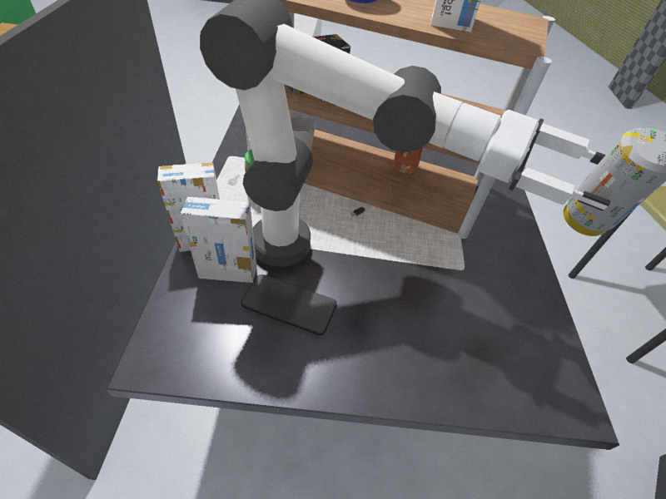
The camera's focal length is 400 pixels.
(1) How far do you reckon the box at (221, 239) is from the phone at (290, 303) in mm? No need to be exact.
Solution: ~164 millimeters
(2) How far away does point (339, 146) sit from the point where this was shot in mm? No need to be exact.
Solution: ~1017 millimeters
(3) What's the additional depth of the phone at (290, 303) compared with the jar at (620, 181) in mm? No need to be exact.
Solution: ~219 millimeters
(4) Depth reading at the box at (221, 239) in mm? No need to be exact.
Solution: ~653 millimeters
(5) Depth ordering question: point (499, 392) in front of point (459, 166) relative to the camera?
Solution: Yep
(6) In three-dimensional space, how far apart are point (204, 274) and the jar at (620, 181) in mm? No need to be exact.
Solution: ~641 millimeters
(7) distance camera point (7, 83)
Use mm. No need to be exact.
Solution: ~653 millimeters
